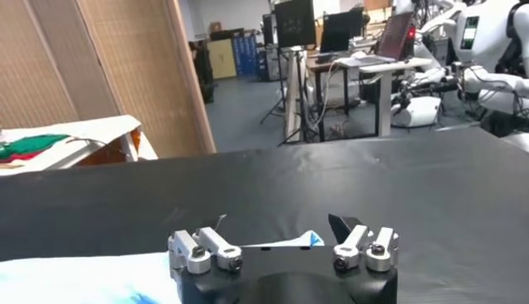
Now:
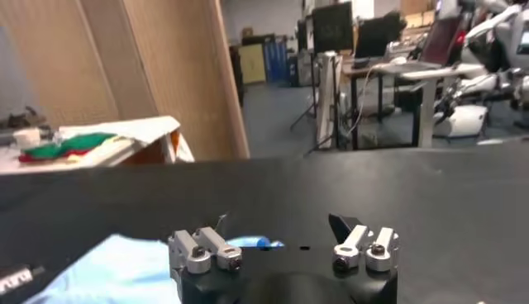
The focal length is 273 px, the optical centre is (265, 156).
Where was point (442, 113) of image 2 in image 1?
[399, 104]
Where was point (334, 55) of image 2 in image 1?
[298, 50]
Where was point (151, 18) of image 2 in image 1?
[106, 12]
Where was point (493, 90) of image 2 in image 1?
[440, 82]
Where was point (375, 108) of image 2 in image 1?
[342, 101]
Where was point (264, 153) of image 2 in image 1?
[234, 148]
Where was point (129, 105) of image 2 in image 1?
[88, 104]
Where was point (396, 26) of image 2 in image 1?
[359, 21]
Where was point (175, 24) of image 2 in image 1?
[133, 18]
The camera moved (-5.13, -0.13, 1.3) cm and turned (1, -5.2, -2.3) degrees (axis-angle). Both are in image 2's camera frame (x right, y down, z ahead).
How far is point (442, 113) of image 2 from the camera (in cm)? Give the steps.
Same point in image 1: (399, 104)
Lens distortion: small
With the camera's turn undone = (399, 104) rotated by (-1, 5.2, 2.3) degrees = (433, 113)
Shift in x = 433 − 442 = -9 px, too small to triangulate
Depth by eye ≈ 168.8 cm
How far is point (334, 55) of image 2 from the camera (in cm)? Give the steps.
Same point in image 1: (298, 50)
Lens distortion: small
With the camera's turn undone = (298, 50) rotated by (-1, 5.2, 2.3) degrees = (327, 56)
Shift in x = 327 − 334 = -7 px, too small to triangulate
Depth by eye ≈ 218.9 cm
